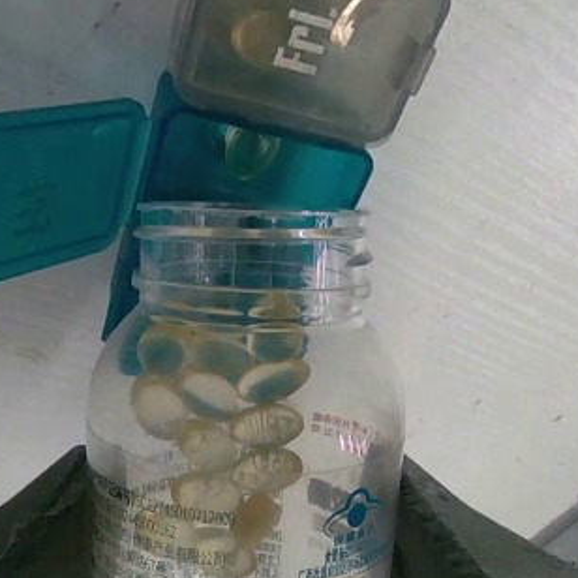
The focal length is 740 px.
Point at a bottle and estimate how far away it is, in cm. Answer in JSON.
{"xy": [248, 406], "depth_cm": 10.0}
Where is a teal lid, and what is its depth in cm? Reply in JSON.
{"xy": [23, 192], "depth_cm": 10.5}
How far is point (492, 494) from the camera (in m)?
0.242
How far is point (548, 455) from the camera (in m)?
0.231
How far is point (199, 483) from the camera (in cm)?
10.0
